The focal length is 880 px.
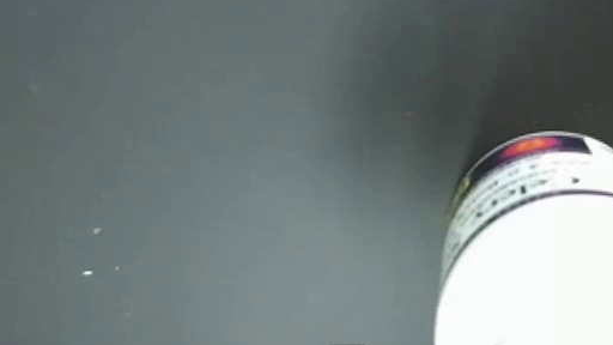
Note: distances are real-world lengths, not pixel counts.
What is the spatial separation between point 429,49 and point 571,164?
0.181ft

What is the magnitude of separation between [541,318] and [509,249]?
0.053 feet

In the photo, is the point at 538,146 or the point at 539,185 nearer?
the point at 539,185

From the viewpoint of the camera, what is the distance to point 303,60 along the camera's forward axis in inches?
9.08

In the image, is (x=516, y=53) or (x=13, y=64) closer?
(x=516, y=53)

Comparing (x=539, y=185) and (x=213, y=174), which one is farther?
(x=213, y=174)

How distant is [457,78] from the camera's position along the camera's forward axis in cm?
22.5

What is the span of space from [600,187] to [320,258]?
9.5 cm

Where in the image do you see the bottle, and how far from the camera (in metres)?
[583, 298], 0.140 metres

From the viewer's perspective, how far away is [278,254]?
0.245 meters

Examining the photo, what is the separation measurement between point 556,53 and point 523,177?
0.051 m

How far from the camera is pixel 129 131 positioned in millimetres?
244

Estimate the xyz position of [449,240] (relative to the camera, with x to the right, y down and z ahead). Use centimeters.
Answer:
(3.2, 1.5, 19.4)

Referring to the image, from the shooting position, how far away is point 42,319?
0.262 meters

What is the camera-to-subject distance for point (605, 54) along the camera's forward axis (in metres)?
0.217

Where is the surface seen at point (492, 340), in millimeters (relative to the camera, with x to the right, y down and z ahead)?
(32, 28, 145)

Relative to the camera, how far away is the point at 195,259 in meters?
0.249

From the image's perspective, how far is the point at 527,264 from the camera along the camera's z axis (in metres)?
0.149
